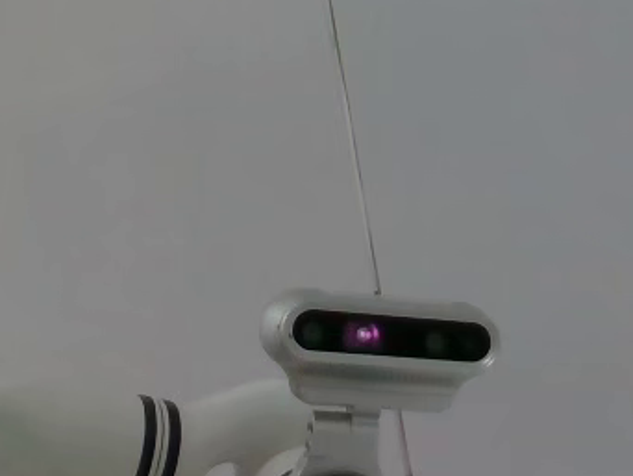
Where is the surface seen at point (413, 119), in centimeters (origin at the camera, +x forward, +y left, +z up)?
(81.1, -7.0, 8.6)

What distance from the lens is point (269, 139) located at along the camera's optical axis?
2.651 ft

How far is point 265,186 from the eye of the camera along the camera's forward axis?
0.81m

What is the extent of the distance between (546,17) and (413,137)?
0.13m

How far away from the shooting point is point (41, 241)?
2.657 feet

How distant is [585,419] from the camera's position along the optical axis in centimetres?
81.4

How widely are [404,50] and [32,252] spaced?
0.30 meters

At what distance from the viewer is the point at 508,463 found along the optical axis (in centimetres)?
81.5

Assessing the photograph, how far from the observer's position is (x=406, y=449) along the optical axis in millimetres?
793

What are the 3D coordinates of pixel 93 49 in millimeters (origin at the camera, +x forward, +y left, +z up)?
(808, 156, 133)

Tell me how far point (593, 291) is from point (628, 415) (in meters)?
0.10

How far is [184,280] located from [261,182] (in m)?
0.09

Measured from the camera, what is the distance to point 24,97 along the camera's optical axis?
808 mm

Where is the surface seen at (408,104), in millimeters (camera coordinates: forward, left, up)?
(811, -66, 97)

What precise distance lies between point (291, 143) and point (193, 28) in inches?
4.17

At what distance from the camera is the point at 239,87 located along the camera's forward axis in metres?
0.81

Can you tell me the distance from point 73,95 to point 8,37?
0.192ft

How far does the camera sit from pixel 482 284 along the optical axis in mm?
813
